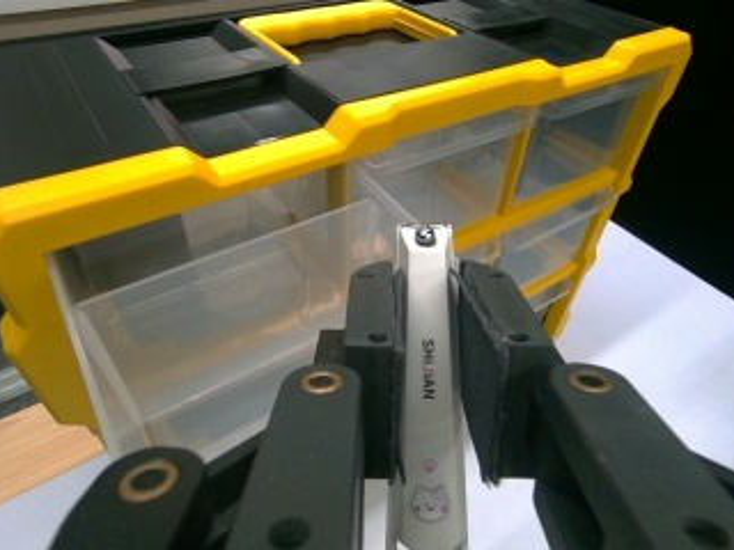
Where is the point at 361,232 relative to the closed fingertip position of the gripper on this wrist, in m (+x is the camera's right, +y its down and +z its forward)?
(-0.014, -0.025, 0.097)

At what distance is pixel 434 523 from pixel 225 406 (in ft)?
0.507

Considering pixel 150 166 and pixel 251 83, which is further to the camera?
pixel 251 83

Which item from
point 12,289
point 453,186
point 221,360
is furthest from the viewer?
point 453,186

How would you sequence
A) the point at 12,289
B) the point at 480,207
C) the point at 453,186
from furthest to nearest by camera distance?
the point at 480,207
the point at 453,186
the point at 12,289

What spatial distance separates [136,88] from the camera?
216mm

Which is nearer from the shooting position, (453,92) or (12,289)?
(12,289)

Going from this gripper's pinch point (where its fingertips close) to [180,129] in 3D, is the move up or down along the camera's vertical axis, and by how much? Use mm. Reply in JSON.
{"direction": "up", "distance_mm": 67}

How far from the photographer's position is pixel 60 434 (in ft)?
1.478

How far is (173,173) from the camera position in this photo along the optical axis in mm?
170

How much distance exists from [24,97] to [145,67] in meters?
0.054

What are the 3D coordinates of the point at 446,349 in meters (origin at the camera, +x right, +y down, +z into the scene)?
(0.015, 0.014, 0.093)

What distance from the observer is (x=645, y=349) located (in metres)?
0.528

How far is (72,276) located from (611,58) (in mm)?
302

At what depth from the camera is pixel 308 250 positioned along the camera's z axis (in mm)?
199

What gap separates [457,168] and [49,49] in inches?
8.48

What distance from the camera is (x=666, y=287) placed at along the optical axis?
0.600m

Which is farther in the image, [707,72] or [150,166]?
[707,72]

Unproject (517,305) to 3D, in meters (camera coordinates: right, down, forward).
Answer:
(0.026, 0.005, 0.086)

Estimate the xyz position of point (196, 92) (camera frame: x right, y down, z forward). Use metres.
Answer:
(-0.077, -0.082, 0.224)

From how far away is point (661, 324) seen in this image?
554 mm

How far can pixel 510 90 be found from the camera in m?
0.247

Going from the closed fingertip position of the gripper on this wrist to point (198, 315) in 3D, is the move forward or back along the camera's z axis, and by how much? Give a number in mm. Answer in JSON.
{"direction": "forward", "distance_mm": 72}

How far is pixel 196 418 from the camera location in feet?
0.679

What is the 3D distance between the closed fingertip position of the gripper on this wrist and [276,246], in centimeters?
9.0

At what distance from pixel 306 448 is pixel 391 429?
0.075 feet

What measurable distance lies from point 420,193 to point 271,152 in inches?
3.85
